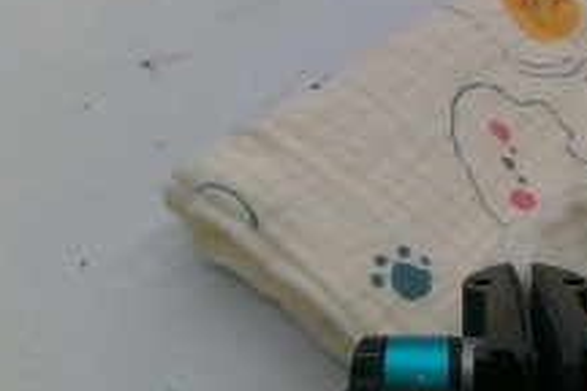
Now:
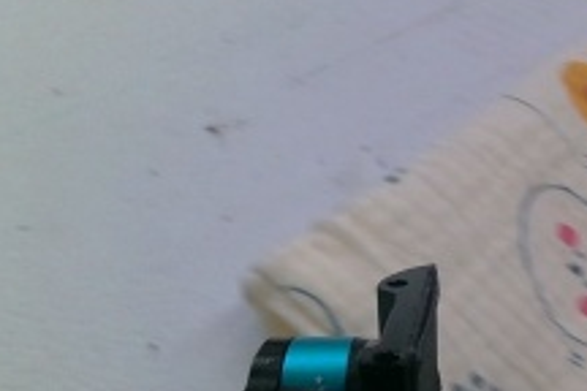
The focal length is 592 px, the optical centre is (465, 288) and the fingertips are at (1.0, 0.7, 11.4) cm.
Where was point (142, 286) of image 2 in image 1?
[74, 210]
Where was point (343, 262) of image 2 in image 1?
[260, 157]
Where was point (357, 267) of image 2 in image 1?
[273, 160]
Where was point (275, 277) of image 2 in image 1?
[193, 178]
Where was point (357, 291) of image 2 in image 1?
[272, 180]
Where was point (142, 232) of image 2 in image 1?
[74, 161]
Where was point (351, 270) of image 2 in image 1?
[267, 163]
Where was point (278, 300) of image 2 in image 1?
[198, 200]
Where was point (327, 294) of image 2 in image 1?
[240, 185]
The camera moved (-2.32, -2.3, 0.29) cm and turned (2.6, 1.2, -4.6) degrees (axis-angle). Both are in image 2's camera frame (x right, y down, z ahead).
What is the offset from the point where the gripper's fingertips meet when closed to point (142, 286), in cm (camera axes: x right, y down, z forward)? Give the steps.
Same point in image 1: (74, 210)
Lens distortion: small
With the camera's turn undone = (74, 210) rotated by (-2.6, -1.2, 4.6) degrees = (65, 204)
Parallax in y = 204 - 286 = -82 px
Pixels from centre = 204 - 288 = -84 px
Depth = (focal length * move down - pixels from centre * move ahead) / parallax = (592 * (-2.3) - (-84) * 0.29) / (-82) = (-1361.6 - (-24.36)) / (-82) = -1337.24 / (-82) = 16.3 cm
Right of the camera = (x - centre x) * depth / focal length = (142 - 465) * 16.3 / 592 = -8.9 cm
Down from the camera = (y - centre y) * depth / focal length = (286 - 288) * 16.3 / 592 = -0.1 cm
Offset = (right, down, depth) - fingertips = (-8.9, -0.1, 16.3) - (1.0, 0.7, 11.4) = (-9.9, -0.8, 4.9) cm
Between the fingers? no
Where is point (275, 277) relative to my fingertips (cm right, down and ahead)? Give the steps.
Same point in image 1: (193, 178)
Lens distortion: small
With the camera's turn undone = (193, 178) rotated by (-2.6, -1.2, 4.6) degrees = (189, 183)
Parallax in y = 183 - 277 = -94 px
Pixels from centre = 183 - 288 = -105 px
Depth = (focal length * move down - pixels from centre * move ahead) / parallax = (592 * (-2.3) - (-105) * 0.29) / (-94) = (-1361.6 - (-30.45)) / (-94) = -1331.15 / (-94) = 14.2 cm
Right of the camera = (x - centre x) * depth / focal length = (275 - 465) * 14.2 / 592 = -4.6 cm
Down from the camera = (y - centre y) * depth / focal length = (277 - 288) * 14.2 / 592 = -0.3 cm
Offset = (right, down, depth) - fingertips = (-4.6, -0.3, 14.2) - (1.0, 0.7, 11.4) = (-5.6, -1.0, 2.8) cm
Between the fingers? no
